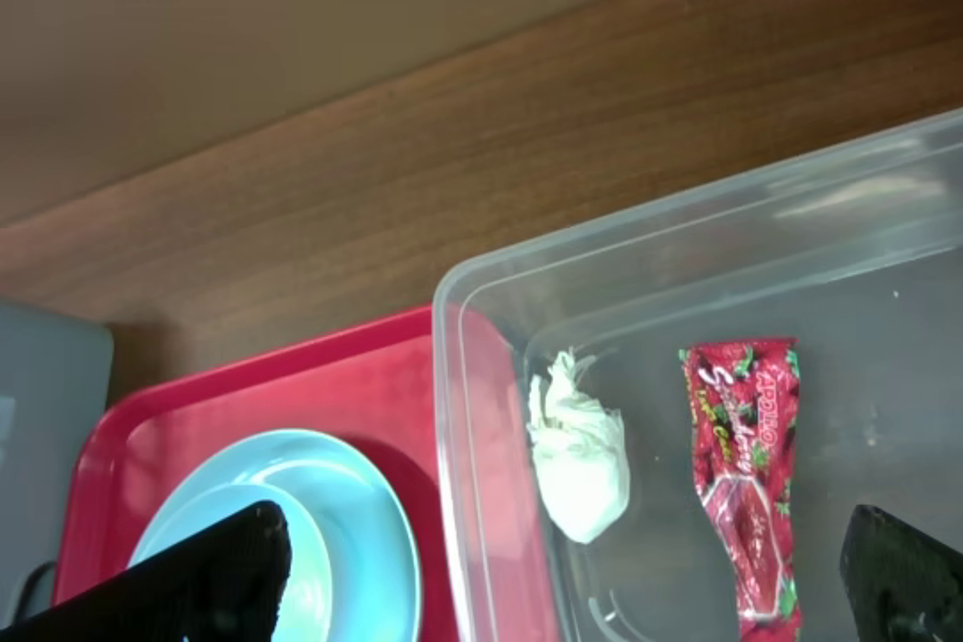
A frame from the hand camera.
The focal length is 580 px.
- What advance is still needed to bring the fingertips level with the white tissue?
- about 15.7cm
- Check whether the light blue plate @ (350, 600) lies right of the TCP. True or false?
- false
- Measure the sideways offset of the white tissue from the jaws.
- 0.3cm right
- State the lateral offset of the red snack wrapper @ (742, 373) with respect to the gripper tips.
- 8.2cm right
- find the forward offset of the light blue plate from the fingertips along the gripper's axis
- about 13.7cm
- The red snack wrapper: still ahead of the fingertips after they advance 40cm in the direction they face? True or false?
- false
